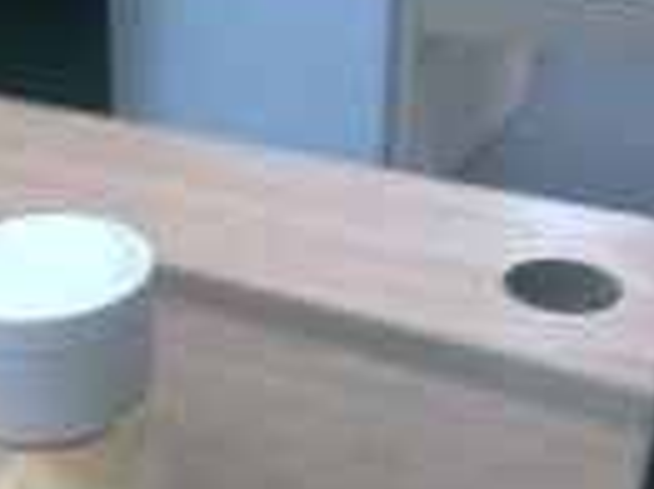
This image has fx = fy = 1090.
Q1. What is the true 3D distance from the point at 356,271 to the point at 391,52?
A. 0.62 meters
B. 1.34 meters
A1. B

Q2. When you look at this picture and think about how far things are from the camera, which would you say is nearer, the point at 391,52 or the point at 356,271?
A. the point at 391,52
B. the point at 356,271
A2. B

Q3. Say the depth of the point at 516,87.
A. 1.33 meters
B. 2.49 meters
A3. B

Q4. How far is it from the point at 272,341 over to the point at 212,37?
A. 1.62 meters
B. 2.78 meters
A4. A

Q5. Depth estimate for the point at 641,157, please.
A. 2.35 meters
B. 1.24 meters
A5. A

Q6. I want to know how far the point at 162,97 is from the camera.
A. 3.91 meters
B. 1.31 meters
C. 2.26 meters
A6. C

